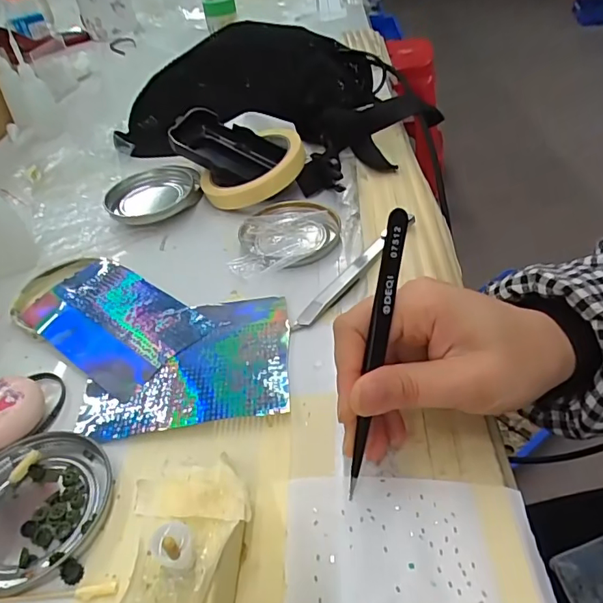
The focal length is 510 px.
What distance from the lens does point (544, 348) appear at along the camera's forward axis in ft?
0.785

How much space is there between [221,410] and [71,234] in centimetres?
25.2

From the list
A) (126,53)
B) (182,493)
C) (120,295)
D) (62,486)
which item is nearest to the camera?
(182,493)

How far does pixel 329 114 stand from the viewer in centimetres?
48.0

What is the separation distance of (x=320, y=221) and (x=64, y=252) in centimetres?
21.1

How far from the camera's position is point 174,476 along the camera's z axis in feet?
0.726

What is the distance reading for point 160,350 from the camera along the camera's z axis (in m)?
0.317

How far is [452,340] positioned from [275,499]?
0.369 feet

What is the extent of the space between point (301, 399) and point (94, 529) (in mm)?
120

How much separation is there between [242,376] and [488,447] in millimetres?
137

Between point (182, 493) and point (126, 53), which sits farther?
point (126, 53)

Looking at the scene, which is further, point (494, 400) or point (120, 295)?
point (120, 295)

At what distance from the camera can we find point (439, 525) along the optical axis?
0.224 meters

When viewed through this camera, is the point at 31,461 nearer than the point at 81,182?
Yes

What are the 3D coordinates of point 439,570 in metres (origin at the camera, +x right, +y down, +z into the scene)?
(0.057, 0.112, 0.210)

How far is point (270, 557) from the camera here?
221 millimetres

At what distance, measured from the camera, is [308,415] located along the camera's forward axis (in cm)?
27.7

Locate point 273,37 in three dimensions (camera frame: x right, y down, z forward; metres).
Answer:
(-0.029, -0.274, 0.525)

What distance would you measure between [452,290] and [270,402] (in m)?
0.114

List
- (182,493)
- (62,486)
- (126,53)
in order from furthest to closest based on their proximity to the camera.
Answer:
(126,53), (62,486), (182,493)

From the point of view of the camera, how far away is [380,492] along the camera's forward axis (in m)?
0.238

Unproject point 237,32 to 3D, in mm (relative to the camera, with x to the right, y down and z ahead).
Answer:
(-68, -286, 538)

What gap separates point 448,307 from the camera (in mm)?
233
